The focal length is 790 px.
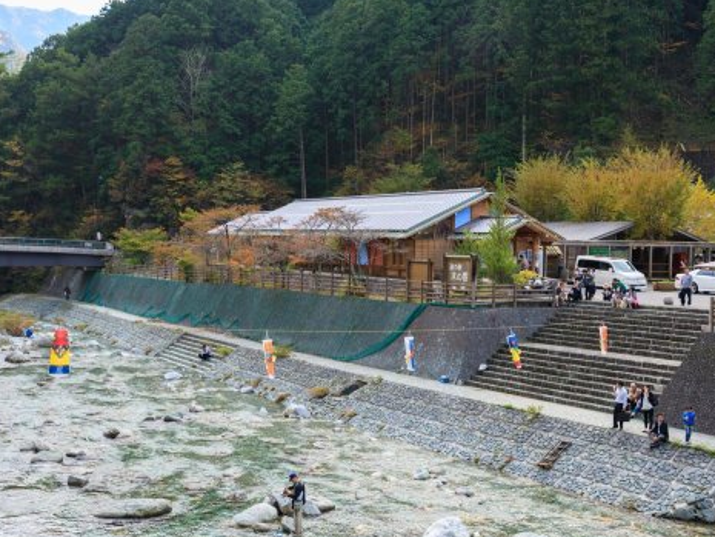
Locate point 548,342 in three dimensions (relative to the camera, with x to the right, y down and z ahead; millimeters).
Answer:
(6188, 2396, 25493)

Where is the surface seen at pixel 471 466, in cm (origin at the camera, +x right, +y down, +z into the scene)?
(280, 488, 1932)

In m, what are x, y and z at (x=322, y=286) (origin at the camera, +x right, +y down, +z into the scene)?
(-1.53, 0.80, 33.99)

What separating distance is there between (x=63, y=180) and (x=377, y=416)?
55645 millimetres

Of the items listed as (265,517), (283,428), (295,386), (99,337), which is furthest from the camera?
(99,337)

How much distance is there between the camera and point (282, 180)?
67.2m

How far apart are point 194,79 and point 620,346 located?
5938 cm

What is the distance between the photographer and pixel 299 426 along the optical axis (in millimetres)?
23798

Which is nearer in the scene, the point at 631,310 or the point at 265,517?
the point at 265,517

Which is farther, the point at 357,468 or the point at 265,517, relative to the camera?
the point at 357,468

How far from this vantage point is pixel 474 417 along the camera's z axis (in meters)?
21.3

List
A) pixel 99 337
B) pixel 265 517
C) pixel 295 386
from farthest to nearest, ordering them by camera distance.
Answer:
pixel 99 337 > pixel 295 386 > pixel 265 517

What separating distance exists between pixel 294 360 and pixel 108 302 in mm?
28131

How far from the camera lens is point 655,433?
1725 cm

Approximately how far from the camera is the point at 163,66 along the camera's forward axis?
7215cm

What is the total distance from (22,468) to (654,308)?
737 inches

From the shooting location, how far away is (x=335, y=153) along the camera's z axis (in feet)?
226

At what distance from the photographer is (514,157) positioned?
53619 mm

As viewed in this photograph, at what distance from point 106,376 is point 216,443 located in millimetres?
12662

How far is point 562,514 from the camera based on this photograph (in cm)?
1594

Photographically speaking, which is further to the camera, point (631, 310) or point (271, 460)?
point (631, 310)

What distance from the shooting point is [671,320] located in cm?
2327

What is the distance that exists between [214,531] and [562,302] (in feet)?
53.1
